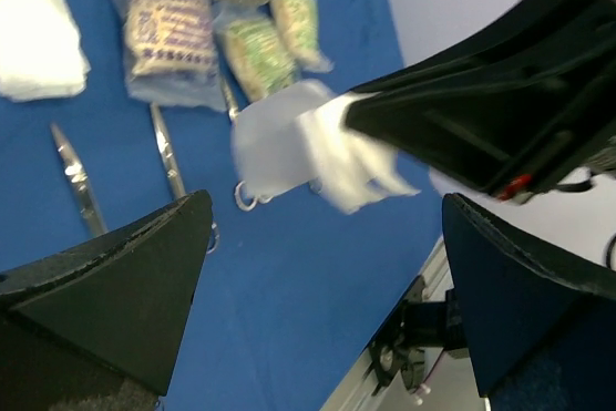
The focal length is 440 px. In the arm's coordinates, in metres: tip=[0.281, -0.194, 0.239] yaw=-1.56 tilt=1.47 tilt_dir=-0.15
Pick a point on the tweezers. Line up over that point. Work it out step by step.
Tweezers: at (74, 172)
Where the gripper would land: (28, 271)
Gap right in the picture ≈ 0.006 m
Gap up in the picture ≈ 0.066 m
Picture right, in the arm's axes = (cos(yaw), sin(yaw)) = (cos(-1.56), sin(-1.56)) = (0.011, -1.000)
Picture up, in the arm's axes = (-sin(yaw), cos(yaw)) = (1.000, 0.011)
Move = gap right · picture right + gap up · picture up = 0.006 · (0.011, -1.000) + 0.066 · (1.000, 0.011) = (0.066, -0.005) m
New position = tip + move = (0.281, -0.194) + (0.066, -0.005) = (0.347, -0.199) m
Length of the move = √(0.066² + (-0.005)²) = 0.066 m
Lined up already (within 0.02 m)? 0.066 ≥ 0.02, so no
